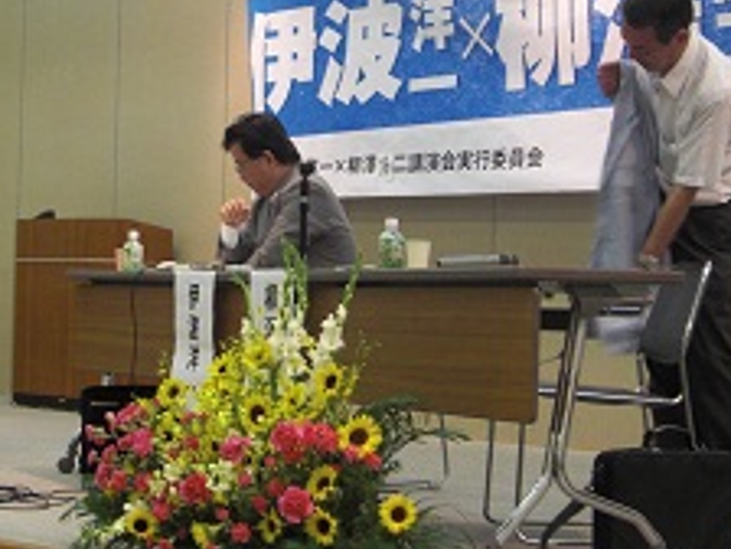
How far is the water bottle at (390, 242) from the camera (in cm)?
510.0
